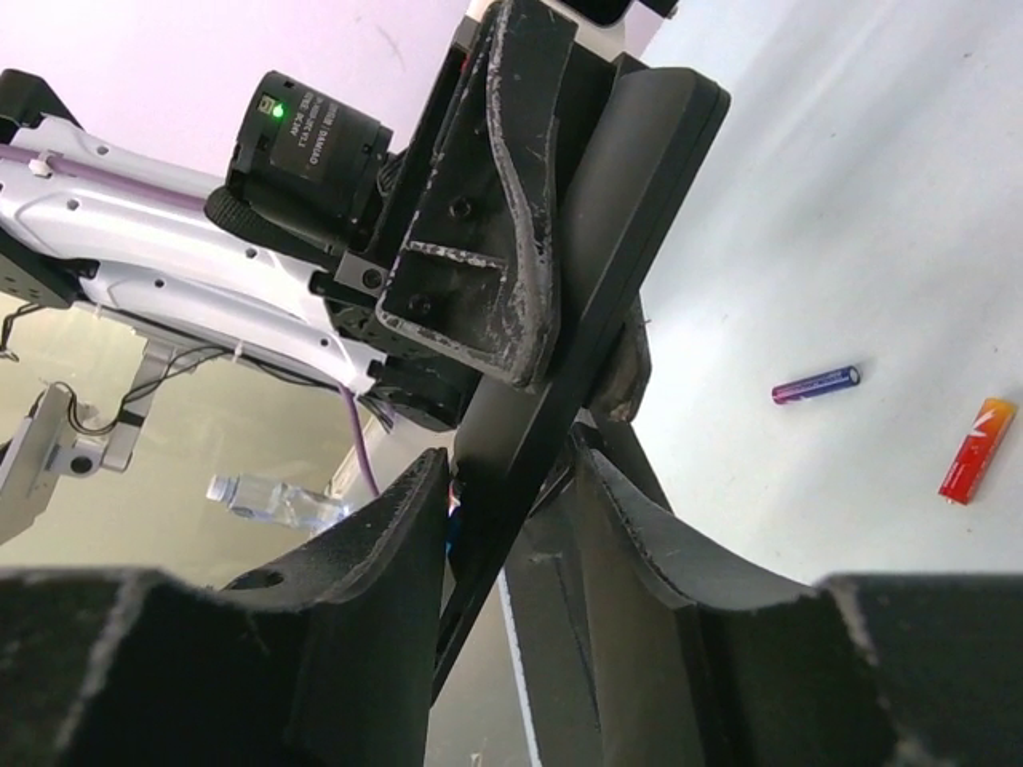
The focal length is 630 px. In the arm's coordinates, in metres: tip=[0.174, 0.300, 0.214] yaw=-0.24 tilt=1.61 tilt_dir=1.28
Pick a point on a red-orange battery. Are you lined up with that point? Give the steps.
Red-orange battery: at (996, 414)
Spot straight below the gripper: (513, 459)
Offset right in the picture: about 0.059 m
Offset up in the picture: about 0.065 m
Picture right, in the arm's axes = (cos(yaw), sin(yaw)) = (cos(-0.24), sin(-0.24)) = (0.971, -0.238)
Picture up, in the arm's axes = (-sin(yaw), cos(yaw)) = (0.238, 0.971)
Move = offset right * picture right + offset up * picture up = 0.059 * (0.971, -0.238) + 0.065 * (0.238, 0.971) = (0.073, 0.049) m
New position = tip + move = (0.174, 0.300) + (0.073, 0.049) = (0.247, 0.349) m
Distance to move = sqrt(0.073^2 + 0.049^2) = 0.088 m
Lined up (within 0.02 m)? 0.088 >= 0.02, so no
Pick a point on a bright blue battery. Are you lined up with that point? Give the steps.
Bright blue battery: at (839, 379)
Spot straight below the gripper: (513, 459)
Offset right in the picture: about 0.012 m
Offset up in the picture: about 0.119 m
Picture right, in the arm's axes = (cos(yaw), sin(yaw)) = (cos(-0.24), sin(-0.24)) = (0.971, -0.238)
Picture up, in the arm's axes = (-sin(yaw), cos(yaw)) = (0.238, 0.971)
Move = offset right * picture right + offset up * picture up = 0.012 * (0.971, -0.238) + 0.119 * (0.238, 0.971) = (0.040, 0.113) m
New position = tip + move = (0.174, 0.300) + (0.040, 0.113) = (0.214, 0.413) m
Distance to move = sqrt(0.040^2 + 0.113^2) = 0.120 m
Lined up (within 0.02 m)? 0.120 >= 0.02, so no
